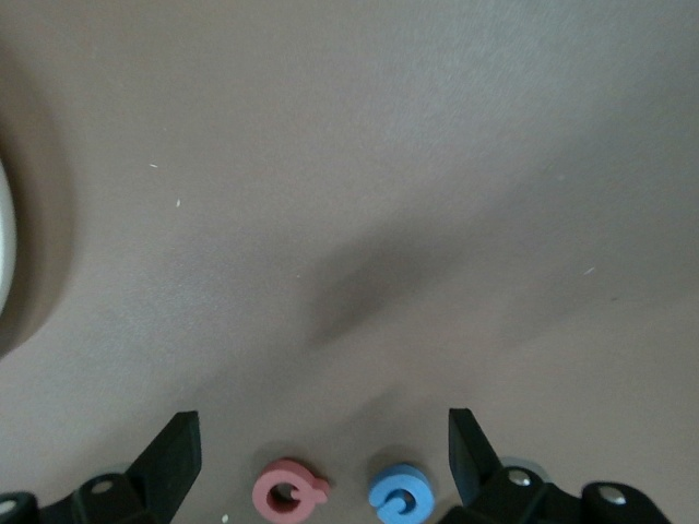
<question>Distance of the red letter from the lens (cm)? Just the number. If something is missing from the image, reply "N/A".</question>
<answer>22.5</answer>
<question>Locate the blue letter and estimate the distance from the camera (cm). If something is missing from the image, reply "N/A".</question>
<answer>[401, 495], 21.6 cm</answer>
